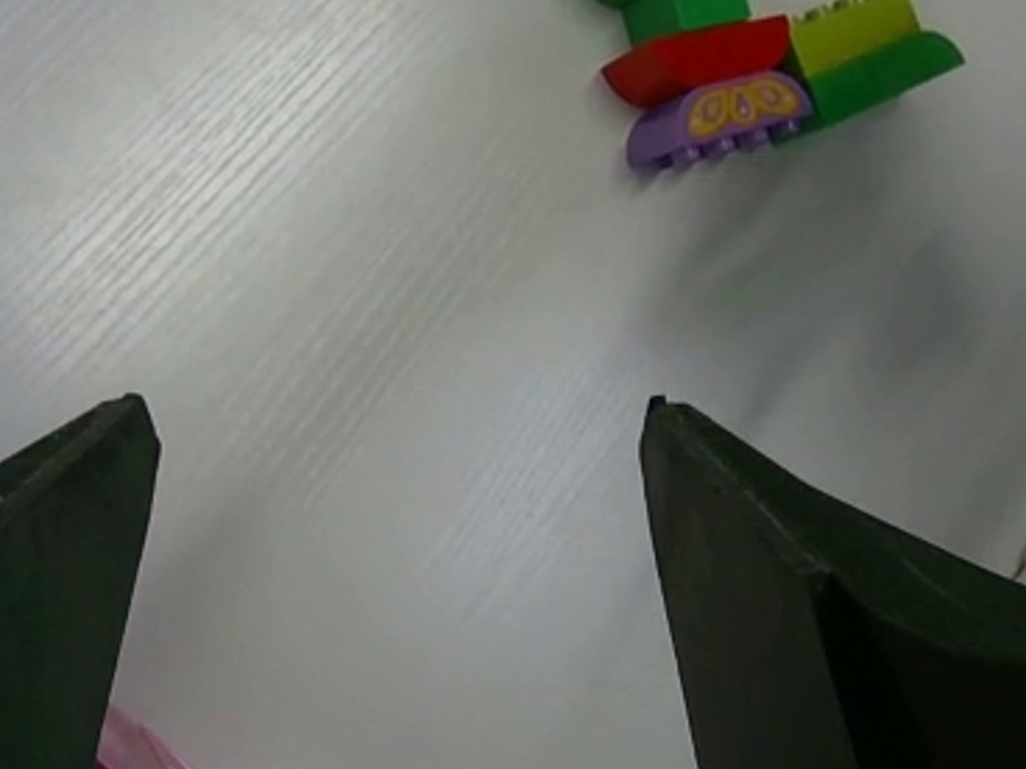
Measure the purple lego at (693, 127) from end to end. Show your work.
Actual size ≈ 6.7 cm
Edges: (629, 144), (807, 97)
Apparent size = √((807 - 629)² + (144 - 97)²) = 184 px
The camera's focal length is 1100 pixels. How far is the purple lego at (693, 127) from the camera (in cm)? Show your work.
Distance from the camera = focal length × actual size / apparent size = 1100 × 6.7 / 184 = 40.1 cm
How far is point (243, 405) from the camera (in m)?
0.338
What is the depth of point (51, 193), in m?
0.324
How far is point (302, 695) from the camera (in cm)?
33.5
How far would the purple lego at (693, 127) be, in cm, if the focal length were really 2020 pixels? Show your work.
Distance from the camera = focal length × actual size / apparent size = 2020 × 6.7 / 184 = 73.6 cm
